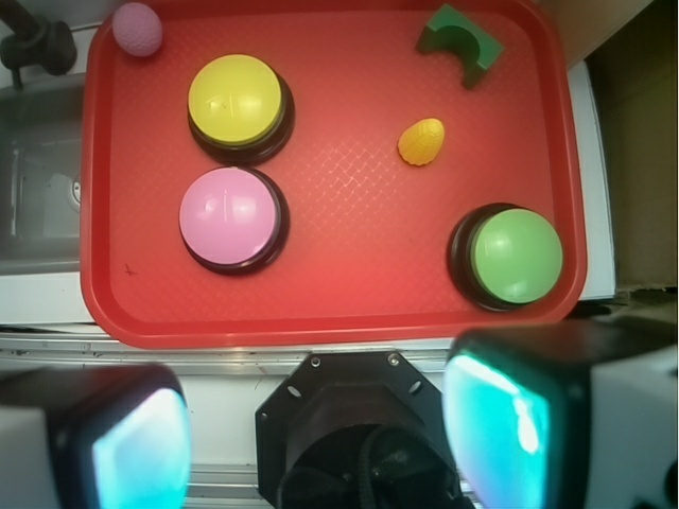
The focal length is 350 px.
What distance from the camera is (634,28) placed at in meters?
0.257

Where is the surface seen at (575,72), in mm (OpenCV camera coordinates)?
(240, -177, 306)

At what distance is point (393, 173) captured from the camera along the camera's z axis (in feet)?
0.951

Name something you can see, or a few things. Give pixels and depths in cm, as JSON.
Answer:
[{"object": "red tray", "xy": [350, 276], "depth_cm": 28.6}, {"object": "green-topped button", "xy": [517, 256], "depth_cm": 25.2}, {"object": "green arch block", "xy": [462, 39], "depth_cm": 27.7}, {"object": "pink-topped button", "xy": [230, 217], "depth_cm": 25.2}, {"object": "yellow button", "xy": [236, 101], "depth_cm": 25.5}, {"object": "pink knitted ball", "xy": [136, 28], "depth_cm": 26.7}]

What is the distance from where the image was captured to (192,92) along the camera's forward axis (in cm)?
25.9

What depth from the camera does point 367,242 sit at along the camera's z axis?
28.7cm

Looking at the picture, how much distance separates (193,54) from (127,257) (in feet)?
0.595

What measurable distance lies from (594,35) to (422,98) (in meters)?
0.140

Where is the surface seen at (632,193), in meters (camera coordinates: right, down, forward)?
(0.274, -0.058, 0.285)

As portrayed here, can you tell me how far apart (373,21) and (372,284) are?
229 mm

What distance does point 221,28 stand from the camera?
29.3 cm

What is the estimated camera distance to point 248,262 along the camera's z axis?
26.1 cm

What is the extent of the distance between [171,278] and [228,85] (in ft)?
0.514

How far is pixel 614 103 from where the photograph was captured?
293 mm

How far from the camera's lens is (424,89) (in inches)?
11.54
